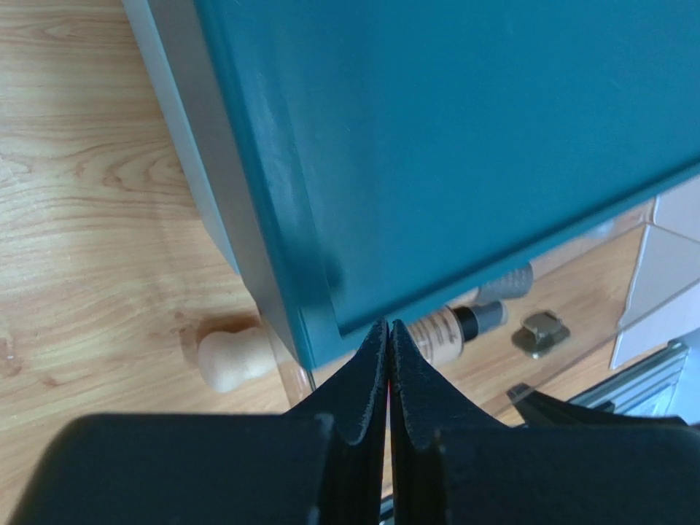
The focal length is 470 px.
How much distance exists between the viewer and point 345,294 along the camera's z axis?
0.528 feet

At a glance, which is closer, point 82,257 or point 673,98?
point 673,98

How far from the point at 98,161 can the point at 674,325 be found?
76.9 cm

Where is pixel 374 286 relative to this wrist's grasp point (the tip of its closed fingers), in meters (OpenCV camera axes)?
(-0.004, -0.012, 0.018)

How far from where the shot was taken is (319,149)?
13.7 centimetres

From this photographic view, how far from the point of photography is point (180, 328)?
1.036 ft

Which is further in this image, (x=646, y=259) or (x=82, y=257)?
(x=646, y=259)

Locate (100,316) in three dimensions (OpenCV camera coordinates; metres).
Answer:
(-0.146, 0.032, 0.289)

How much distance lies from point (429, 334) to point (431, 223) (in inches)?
4.11

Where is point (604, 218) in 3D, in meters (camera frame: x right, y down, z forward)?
(0.120, -0.021, 0.214)

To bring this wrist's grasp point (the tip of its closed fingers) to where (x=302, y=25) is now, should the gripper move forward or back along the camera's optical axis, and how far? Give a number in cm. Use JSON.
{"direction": "back", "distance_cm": 2.6}

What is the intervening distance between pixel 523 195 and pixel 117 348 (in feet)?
0.834

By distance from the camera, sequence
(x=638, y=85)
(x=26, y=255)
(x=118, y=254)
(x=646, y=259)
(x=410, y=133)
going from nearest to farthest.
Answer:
1. (x=410, y=133)
2. (x=638, y=85)
3. (x=26, y=255)
4. (x=118, y=254)
5. (x=646, y=259)

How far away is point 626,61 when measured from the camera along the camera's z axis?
0.184m

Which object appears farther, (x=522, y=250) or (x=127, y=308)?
(x=127, y=308)

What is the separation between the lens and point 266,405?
37.5cm

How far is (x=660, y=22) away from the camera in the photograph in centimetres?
18.5

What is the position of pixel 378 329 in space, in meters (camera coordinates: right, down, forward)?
(0.008, 0.019, 0.133)

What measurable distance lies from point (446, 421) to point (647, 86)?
0.645 feet

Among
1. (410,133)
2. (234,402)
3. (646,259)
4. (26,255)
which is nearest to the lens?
(410,133)

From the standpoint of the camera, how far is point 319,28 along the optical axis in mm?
124

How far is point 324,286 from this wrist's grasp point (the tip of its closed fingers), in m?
0.025

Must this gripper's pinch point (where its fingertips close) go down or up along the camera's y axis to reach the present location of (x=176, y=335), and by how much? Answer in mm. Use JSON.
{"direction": "down", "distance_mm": 27}

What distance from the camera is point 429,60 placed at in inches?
5.64

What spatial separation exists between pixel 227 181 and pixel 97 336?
7.47 inches

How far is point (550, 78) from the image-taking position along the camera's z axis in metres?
0.168

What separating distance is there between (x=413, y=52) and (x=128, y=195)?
193mm
